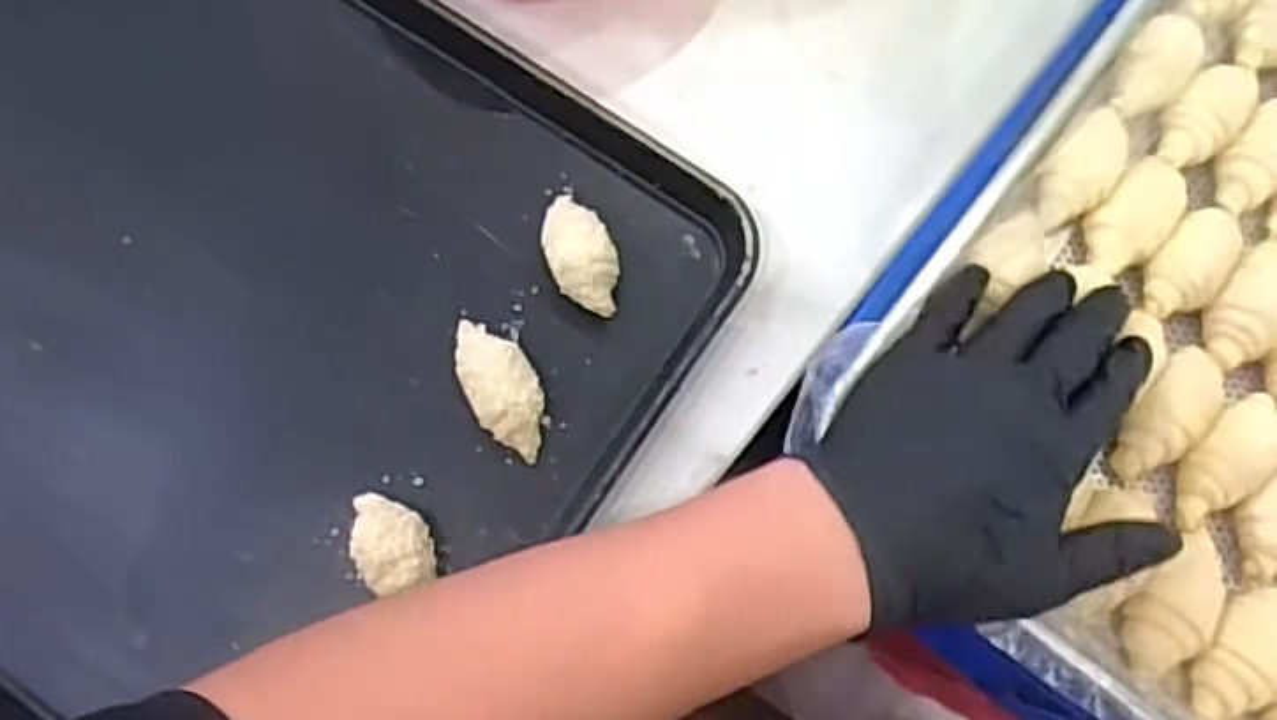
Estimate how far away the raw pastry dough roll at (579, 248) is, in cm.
51.7
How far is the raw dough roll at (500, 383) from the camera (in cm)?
50.7
